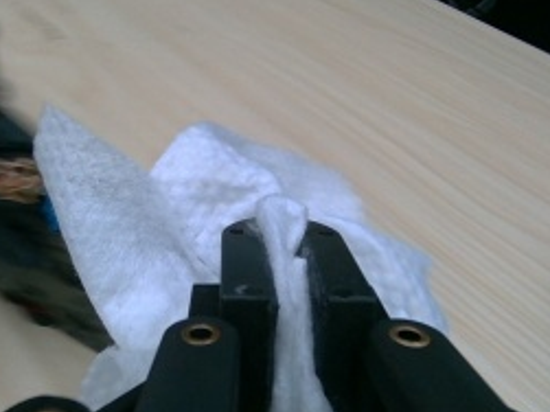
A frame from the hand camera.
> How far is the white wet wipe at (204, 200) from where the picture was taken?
12.0 cm
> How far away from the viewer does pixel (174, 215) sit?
11.8 cm
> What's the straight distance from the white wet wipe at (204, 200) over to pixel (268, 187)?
2.0 cm
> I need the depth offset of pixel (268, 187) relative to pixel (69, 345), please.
-5.0 cm
